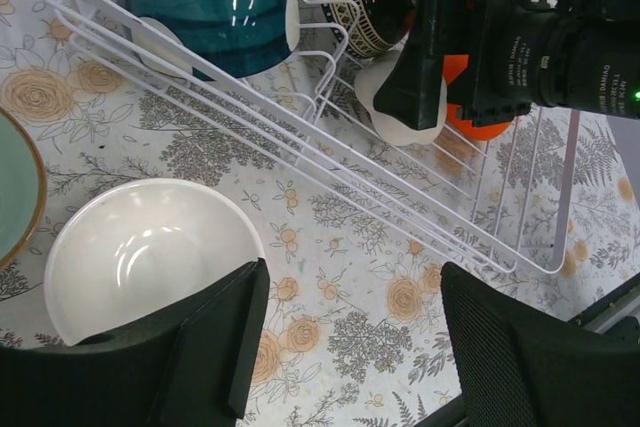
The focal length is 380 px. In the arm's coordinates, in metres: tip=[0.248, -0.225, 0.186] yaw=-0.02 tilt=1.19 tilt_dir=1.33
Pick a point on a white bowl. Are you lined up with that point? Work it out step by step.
White bowl: at (139, 253)
Spot straight below the gripper: (245, 291)
Gap right in the image ≈ -0.076 m
Gap up in the image ≈ 0.022 m
Image right, in the arm's axes = (cos(yaw), sin(yaw)) = (cos(-0.02), sin(-0.02)) = (1.000, -0.020)
Image up, in the arm's axes = (-sin(yaw), cos(yaw)) = (0.020, 1.000)
Move = gap right * image right + gap up * image up = -0.076 * (1.000, -0.020) + 0.022 * (0.020, 1.000) = (-0.076, 0.024) m
Goal = tip + move = (0.248, -0.225) + (-0.076, 0.024) = (0.172, -0.201) m
Length of the move = sqrt((-0.076)^2 + 0.024^2) = 0.080 m
Lined up (within 0.02 m)? 0.080 >= 0.02, so no
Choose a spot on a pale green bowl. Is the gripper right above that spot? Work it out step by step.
Pale green bowl: at (1, 191)
Spot straight below the gripper: (245, 291)
Gap right in the image ≈ -0.149 m
Gap up in the image ≈ 0.048 m
Image right, in the arm's axes = (cos(yaw), sin(yaw)) = (cos(-0.02), sin(-0.02)) = (1.000, -0.020)
Image up, in the arm's axes = (-sin(yaw), cos(yaw)) = (0.020, 1.000)
Move = gap right * image right + gap up * image up = -0.149 * (1.000, -0.020) + 0.048 * (0.020, 1.000) = (-0.148, 0.051) m
Goal = tip + move = (0.248, -0.225) + (-0.148, 0.051) = (0.100, -0.174) m
Length of the move = sqrt((-0.148)^2 + 0.051^2) = 0.157 m
Lined up (within 0.02 m)? 0.157 >= 0.02, so no
